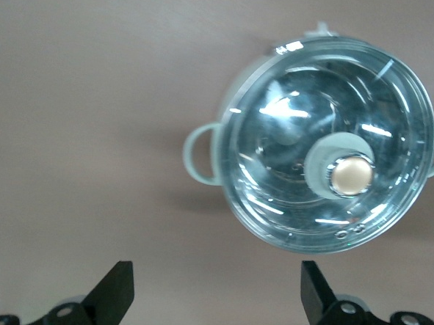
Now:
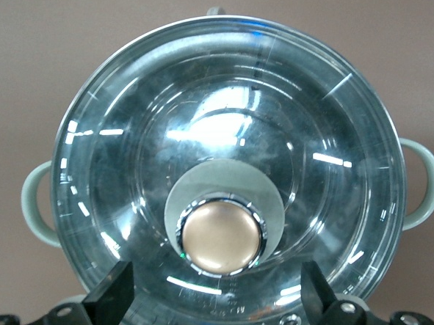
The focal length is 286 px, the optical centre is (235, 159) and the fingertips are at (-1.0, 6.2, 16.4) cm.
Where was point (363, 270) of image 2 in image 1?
[406, 191]
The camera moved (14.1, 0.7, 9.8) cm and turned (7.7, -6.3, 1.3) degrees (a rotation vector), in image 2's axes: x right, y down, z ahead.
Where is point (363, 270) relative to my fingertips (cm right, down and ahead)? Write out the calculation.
In image 1: (406, 191)
Lens distortion: small
Without the rotation = (406, 191) rotated by (-7.7, 6.3, -1.3) degrees = (458, 230)
Disparity in x = 458 - 363 = 95 px
Pixels from centre = 458 - 235 = 223 px
Depth = (focal length · move right - pixels from centre · move ahead) / disparity = (286 · 14.1 - 223 · 9.8) / 95 = (4032.6 - 2185.4) / 95 = 1847.2 / 95 = 19.4 cm
Right of the camera = (x - centre x) · depth / focal length = (363 - 235) · 19.4 / 286 = 8.7 cm
Down from the camera = (y - centre y) · depth / focal length = (270 - 159) · 19.4 / 286 = 7.5 cm
Offset = (right, down, depth) - fingertips = (8.7, 7.5, 19.4) - (-1.0, 6.2, 16.4) = (9.7, 1.3, 3.0) cm
Would the fingertips close on that exact spot? no
